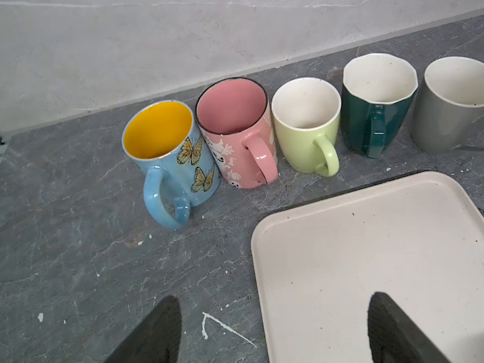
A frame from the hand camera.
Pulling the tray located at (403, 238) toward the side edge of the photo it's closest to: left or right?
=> right
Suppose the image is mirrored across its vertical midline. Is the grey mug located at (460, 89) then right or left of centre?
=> left
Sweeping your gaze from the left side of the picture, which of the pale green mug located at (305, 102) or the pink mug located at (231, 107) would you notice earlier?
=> the pink mug
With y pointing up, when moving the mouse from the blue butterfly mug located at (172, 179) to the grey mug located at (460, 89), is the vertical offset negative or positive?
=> positive
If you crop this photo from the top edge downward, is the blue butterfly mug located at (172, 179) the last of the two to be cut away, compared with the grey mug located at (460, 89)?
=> yes
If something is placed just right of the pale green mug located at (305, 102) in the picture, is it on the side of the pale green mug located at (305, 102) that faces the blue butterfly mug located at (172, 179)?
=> no
